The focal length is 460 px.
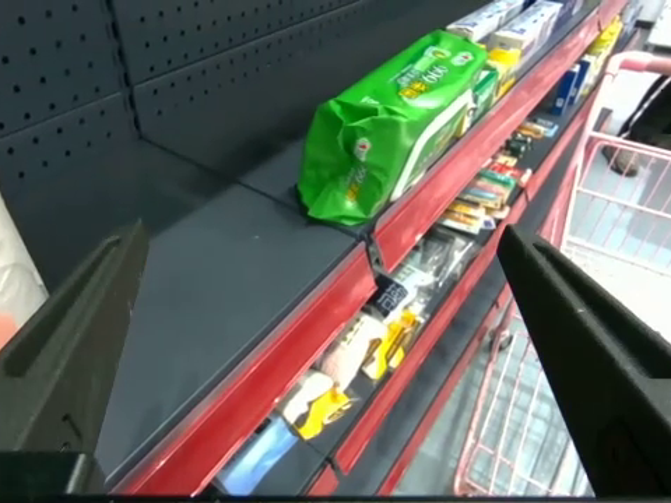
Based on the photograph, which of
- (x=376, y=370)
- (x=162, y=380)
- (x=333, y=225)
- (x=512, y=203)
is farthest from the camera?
(x=512, y=203)

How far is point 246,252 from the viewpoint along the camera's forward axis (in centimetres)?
36.6

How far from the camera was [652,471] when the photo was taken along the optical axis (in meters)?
0.080

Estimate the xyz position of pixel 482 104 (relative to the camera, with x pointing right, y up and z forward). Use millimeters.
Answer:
(154, 156, 509)

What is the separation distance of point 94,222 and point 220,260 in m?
0.130

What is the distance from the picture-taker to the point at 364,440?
0.716m

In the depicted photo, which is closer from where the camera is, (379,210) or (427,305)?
(379,210)

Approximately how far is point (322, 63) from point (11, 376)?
27.20 inches

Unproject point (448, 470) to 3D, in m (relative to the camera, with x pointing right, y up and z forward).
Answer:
(0.282, -0.555, 1.193)

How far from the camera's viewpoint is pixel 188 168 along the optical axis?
457 mm

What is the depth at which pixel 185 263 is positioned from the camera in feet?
1.169

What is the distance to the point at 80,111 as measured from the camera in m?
0.441

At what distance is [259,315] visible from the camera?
12.49 inches

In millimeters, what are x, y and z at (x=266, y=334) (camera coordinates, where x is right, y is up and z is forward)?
(-47, -56, 305)

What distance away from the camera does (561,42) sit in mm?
724

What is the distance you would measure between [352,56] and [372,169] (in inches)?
17.41

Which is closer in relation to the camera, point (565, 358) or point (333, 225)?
point (565, 358)

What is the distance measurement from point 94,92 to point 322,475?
0.565m

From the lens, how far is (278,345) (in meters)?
0.310

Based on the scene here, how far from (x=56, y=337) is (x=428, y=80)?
0.344 metres

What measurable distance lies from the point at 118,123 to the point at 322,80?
0.938 ft

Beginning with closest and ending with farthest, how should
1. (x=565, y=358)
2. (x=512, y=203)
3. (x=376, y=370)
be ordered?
(x=565, y=358) < (x=376, y=370) < (x=512, y=203)
